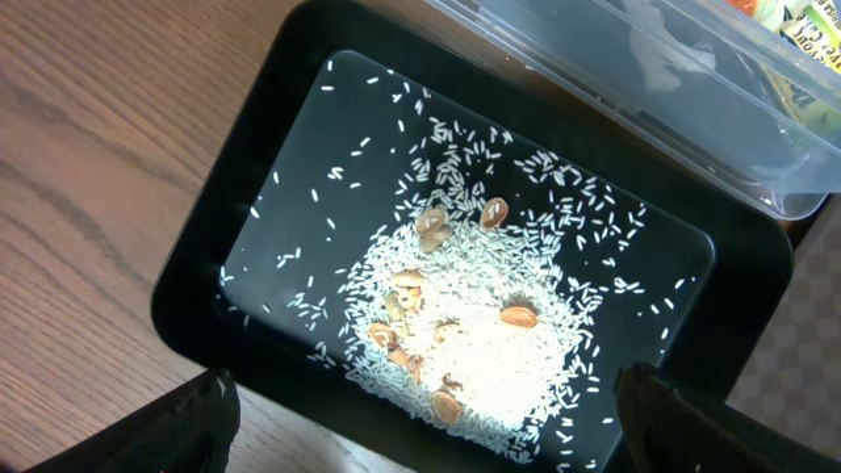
- Does reaching the black tray at pixel [731, 238] mean moving the hand left or right?
- Right
- How far in the gripper's pointing direction does the black tray at pixel [731, 238] lie beyond the fingertips? I need it in centimeters.
- Roughly 13.5 centimeters
